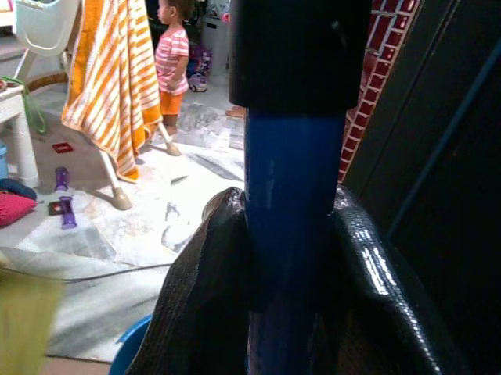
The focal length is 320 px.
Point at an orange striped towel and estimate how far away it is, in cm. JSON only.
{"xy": [109, 79], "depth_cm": 114.9}
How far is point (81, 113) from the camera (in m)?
1.108
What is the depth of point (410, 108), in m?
0.457
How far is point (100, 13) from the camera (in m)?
1.044
